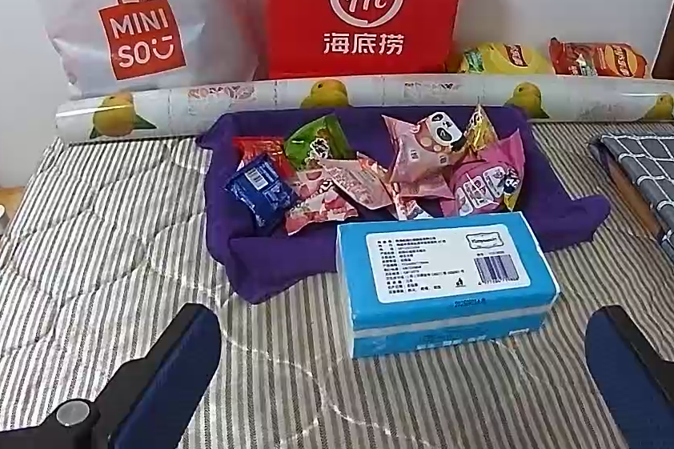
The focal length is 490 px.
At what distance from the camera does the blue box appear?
Approx. 35.0 centimetres
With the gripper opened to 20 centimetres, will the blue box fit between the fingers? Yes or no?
Yes
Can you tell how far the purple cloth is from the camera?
Approx. 38.2 centimetres
